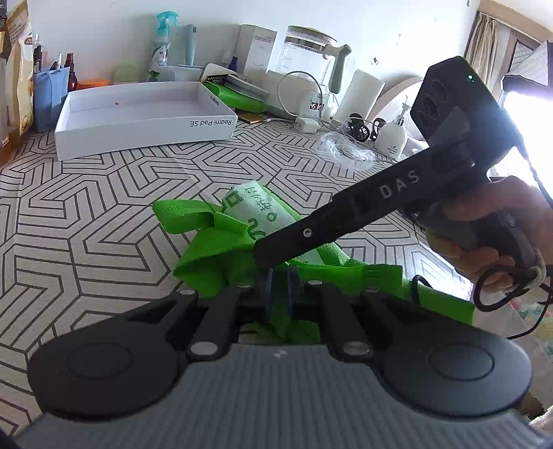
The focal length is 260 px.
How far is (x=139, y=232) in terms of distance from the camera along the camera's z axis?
19.3cm

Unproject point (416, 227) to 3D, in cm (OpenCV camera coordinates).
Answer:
(20.1, 2.1, 33.7)

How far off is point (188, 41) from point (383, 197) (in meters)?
0.55

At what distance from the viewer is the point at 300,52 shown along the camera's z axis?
518mm

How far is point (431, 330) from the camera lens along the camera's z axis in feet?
0.19

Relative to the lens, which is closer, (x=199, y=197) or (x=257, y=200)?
(x=257, y=200)

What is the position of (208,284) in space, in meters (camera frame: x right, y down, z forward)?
(-0.046, 0.047, 0.162)

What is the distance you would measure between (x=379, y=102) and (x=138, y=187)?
113.9cm

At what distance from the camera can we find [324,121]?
0.62 m

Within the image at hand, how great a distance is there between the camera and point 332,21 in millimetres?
680

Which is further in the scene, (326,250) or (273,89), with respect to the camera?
(273,89)

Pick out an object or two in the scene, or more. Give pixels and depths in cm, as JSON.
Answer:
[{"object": "patterned table", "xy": [69, 214], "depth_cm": 17.8}]

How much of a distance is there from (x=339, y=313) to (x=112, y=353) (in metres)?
0.07

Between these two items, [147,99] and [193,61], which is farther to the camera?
[193,61]

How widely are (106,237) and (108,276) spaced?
41 millimetres

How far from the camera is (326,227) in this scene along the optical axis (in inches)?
5.15

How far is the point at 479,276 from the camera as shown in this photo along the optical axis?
14.2 centimetres

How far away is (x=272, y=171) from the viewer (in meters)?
0.35
